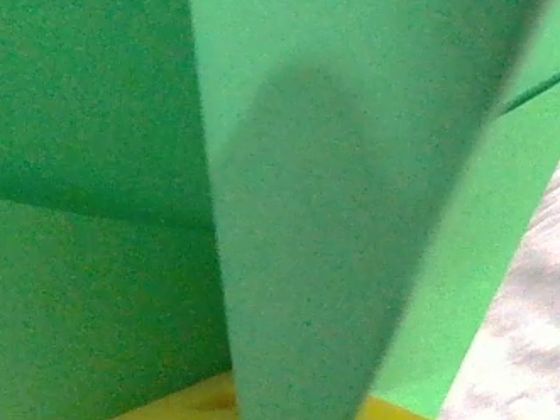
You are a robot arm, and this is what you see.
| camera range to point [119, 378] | 8.0 cm |
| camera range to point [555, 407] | 15.3 cm |
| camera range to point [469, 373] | 14.6 cm |
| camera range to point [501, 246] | 9.9 cm |
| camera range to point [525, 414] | 15.2 cm |
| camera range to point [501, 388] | 14.9 cm |
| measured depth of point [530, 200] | 9.8 cm |
